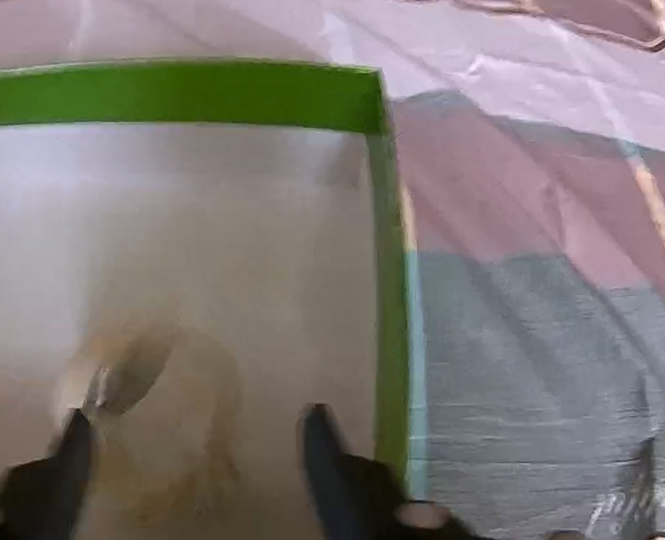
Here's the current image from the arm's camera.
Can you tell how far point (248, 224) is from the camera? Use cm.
23.5 cm
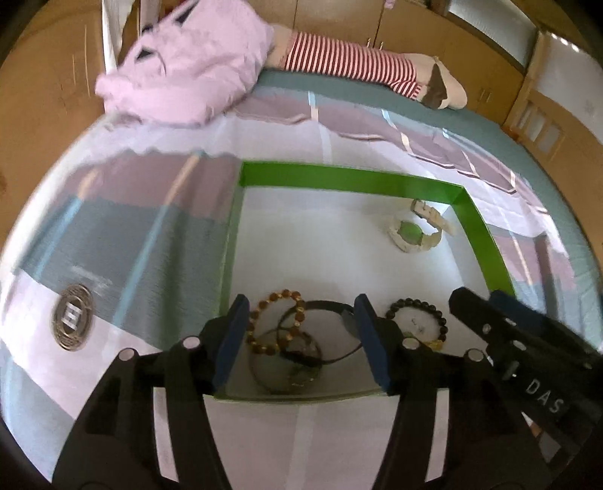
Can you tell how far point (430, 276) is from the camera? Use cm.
24.2 cm
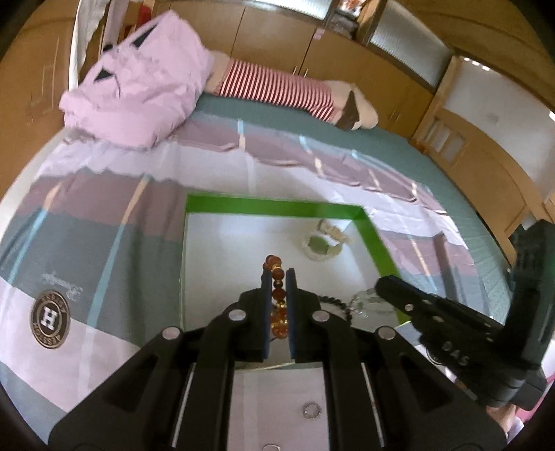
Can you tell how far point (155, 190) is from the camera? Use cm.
32.1 cm
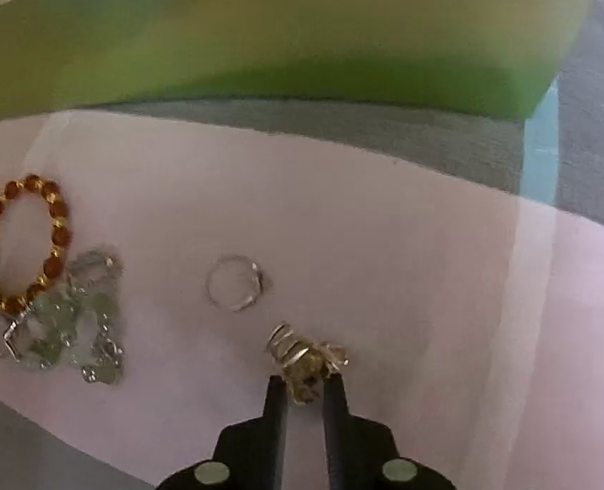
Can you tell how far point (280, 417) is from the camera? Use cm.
9.8 cm
